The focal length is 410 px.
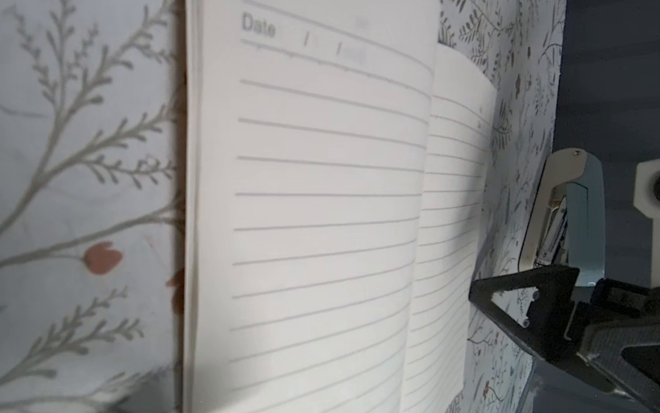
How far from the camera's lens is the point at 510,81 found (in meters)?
0.361

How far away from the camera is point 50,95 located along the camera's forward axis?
6.4 centimetres

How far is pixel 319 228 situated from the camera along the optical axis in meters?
0.131

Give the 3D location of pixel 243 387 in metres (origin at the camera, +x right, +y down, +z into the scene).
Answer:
(-0.025, 0.049, 0.111)

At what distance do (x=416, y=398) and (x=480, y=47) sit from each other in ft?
0.651

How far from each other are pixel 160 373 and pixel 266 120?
0.066m

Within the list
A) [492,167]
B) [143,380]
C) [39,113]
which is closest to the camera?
[39,113]

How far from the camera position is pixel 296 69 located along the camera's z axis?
11.8cm

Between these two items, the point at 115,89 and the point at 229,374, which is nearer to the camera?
the point at 115,89

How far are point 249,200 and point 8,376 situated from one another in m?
0.067

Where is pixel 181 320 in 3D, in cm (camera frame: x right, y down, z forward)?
(-3.6, 2.6, 9.2)

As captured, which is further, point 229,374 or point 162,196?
point 229,374

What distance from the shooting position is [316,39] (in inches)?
4.88

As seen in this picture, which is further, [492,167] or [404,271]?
[492,167]

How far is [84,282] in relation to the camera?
0.070 m

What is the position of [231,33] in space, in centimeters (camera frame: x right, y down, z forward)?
(-2.5, -3.9, 10.1)

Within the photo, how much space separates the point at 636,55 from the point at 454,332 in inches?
17.77

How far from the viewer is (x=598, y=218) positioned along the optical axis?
1.600ft

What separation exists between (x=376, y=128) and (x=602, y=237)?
408mm

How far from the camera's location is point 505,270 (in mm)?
424

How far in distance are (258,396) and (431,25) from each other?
151 millimetres

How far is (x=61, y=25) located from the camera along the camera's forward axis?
6.6cm

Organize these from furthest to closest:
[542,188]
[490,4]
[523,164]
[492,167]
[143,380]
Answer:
[542,188], [523,164], [492,167], [490,4], [143,380]
